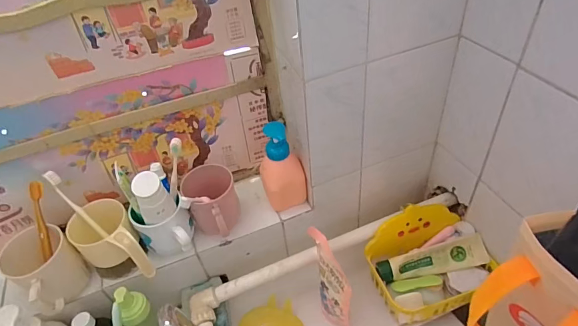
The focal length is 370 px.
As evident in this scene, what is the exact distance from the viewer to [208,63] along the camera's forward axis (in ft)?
1.834

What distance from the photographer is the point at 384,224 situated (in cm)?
63.5

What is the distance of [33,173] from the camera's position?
55.4 centimetres

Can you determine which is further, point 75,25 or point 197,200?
point 197,200

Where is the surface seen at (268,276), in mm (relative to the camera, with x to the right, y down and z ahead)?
(-33, 186, 616)

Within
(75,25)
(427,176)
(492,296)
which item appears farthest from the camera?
(427,176)

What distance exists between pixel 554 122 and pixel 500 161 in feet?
0.374

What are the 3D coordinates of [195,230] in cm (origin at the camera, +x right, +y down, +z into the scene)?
(-15.7, 11.4, 63.3)

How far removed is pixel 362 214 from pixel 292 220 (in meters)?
0.149

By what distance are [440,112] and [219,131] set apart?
36.9 centimetres

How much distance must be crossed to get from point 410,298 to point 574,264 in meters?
0.228

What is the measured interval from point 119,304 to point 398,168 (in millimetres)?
495

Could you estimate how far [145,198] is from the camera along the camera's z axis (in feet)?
1.650

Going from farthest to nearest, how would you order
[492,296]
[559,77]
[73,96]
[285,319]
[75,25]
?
[285,319] > [73,96] > [75,25] > [559,77] > [492,296]

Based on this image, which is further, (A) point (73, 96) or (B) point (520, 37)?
(A) point (73, 96)

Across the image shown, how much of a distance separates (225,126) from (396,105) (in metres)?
0.279

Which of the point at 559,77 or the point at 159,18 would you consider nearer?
the point at 559,77

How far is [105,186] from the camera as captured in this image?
615mm

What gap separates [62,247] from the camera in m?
0.534

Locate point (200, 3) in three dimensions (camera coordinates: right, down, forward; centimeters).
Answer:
(-11.8, -21.3, 50.0)

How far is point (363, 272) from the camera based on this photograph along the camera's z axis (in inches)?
26.60

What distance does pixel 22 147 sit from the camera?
1.734 ft

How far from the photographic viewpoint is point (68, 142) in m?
0.551
